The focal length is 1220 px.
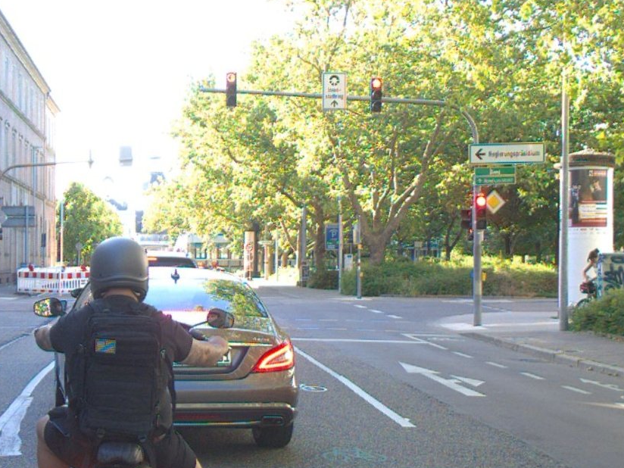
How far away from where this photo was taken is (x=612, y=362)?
65.0 feet

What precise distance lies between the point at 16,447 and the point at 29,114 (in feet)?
233

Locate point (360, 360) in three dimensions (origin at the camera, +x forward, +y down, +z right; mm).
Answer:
(19442, 1911, 760)

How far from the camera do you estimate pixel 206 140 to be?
75944mm

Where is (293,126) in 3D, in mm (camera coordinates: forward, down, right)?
(60890, -5088, -954)

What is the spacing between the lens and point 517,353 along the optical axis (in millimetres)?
22794

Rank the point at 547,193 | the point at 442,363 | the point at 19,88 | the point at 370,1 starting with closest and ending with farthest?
the point at 442,363 < the point at 370,1 < the point at 547,193 < the point at 19,88

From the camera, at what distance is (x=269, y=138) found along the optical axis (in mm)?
69909

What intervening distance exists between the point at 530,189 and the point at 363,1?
3811 cm

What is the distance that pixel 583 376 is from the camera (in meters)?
17.9

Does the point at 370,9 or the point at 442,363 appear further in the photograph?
the point at 370,9

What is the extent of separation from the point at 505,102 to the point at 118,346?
48257mm

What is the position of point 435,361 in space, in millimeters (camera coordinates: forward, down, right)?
(19644, 1929, 1941)

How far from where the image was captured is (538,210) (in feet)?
211

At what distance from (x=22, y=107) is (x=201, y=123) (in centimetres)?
1153

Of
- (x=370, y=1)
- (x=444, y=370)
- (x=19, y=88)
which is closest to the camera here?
(x=444, y=370)

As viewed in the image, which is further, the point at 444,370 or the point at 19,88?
the point at 19,88

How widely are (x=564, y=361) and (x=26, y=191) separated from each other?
5989 cm

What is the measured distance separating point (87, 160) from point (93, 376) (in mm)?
47234

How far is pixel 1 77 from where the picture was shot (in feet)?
214

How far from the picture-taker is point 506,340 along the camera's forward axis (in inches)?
988

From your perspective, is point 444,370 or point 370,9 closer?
point 444,370

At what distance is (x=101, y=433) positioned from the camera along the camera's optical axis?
4802mm
